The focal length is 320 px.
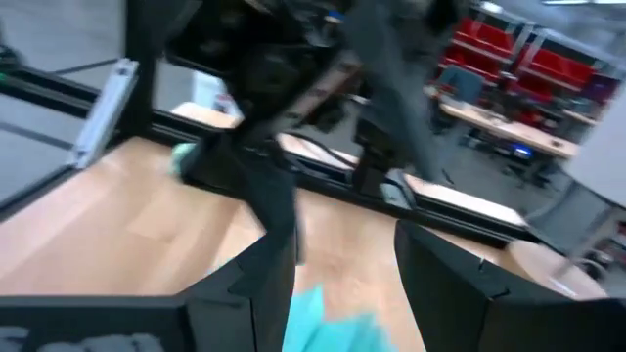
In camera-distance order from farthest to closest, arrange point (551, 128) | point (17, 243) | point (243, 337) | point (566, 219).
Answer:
point (551, 128) → point (566, 219) → point (17, 243) → point (243, 337)

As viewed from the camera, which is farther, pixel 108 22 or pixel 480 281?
pixel 108 22

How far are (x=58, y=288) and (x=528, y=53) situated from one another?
468.2 cm

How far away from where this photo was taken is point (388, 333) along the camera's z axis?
1.017ft

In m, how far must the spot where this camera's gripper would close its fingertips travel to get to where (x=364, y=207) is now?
0.396

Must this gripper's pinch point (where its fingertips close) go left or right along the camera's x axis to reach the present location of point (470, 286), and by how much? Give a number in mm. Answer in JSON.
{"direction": "right", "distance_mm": 21}

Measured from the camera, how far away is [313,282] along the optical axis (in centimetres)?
33.4

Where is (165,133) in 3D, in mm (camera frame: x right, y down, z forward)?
(-219, -65, 463)

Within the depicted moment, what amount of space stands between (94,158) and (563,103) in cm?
453.6

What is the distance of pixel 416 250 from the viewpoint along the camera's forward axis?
8.7cm

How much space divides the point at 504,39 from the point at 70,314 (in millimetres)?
4592

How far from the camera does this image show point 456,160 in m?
3.574

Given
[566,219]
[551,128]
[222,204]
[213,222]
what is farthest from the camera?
[551,128]

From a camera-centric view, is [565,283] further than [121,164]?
Yes

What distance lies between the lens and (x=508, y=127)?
2.281m

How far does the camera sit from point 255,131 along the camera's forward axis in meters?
0.192

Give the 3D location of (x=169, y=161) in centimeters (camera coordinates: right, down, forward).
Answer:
(-19.9, -2.2, 43.3)

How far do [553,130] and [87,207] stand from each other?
4091 millimetres

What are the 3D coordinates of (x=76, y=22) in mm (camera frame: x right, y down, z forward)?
(-2387, -1550, 3143)

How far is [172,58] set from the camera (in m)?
0.157

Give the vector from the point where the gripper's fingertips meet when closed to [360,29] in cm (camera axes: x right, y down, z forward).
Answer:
(0.9, -8.2, 2.7)

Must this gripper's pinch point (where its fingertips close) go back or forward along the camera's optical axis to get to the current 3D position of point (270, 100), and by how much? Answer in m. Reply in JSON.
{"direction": "forward", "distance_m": 0.072}

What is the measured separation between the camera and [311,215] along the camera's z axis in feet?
1.435

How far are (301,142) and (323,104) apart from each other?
0.419 meters

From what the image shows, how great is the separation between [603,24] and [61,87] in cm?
536.8

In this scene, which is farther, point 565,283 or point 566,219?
point 566,219

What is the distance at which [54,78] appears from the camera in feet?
1.554
